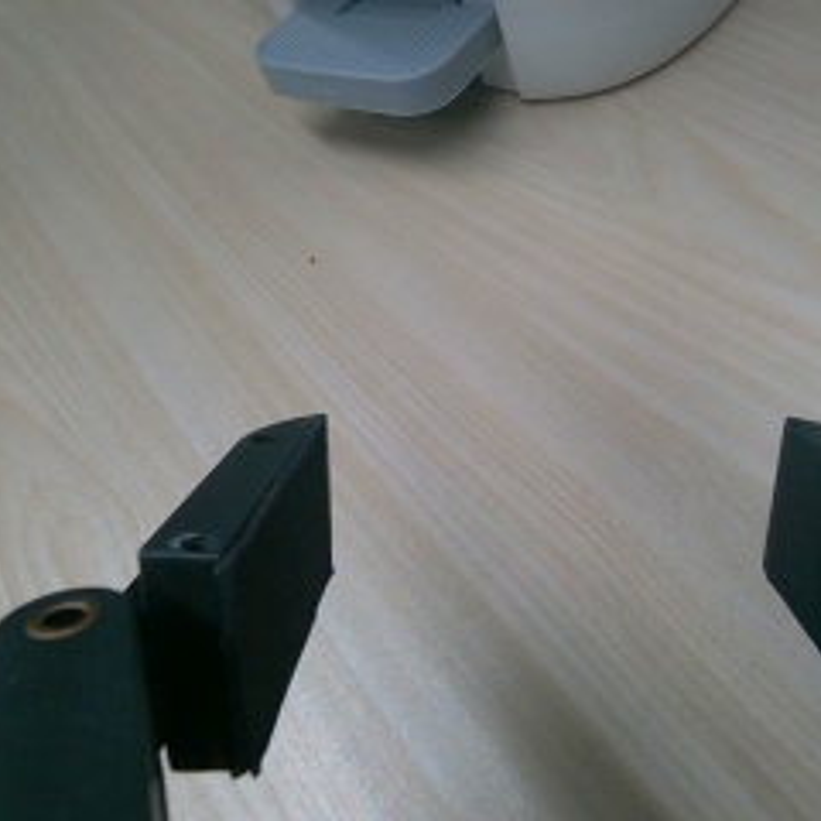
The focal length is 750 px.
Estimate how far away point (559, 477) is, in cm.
15.3
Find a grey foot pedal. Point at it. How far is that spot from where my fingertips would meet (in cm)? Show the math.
Where the fingertips would meet: at (536, 453), depth ≈ 11.2 cm
Grey foot pedal: at (371, 56), depth ≈ 19.8 cm
Ahead = object depth - fingertip depth = 19.8 - 11.2 = 8.6 cm
Right of the fingertips ≈ -3.7 cm
Down from the fingertips ≈ -10.1 cm
Total distance = √(ahead² + right² + down²) = √(8.6² + (-3.7)² + (-10.1)²) = 13.8 cm
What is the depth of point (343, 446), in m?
0.169
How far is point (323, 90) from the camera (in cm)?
20.5
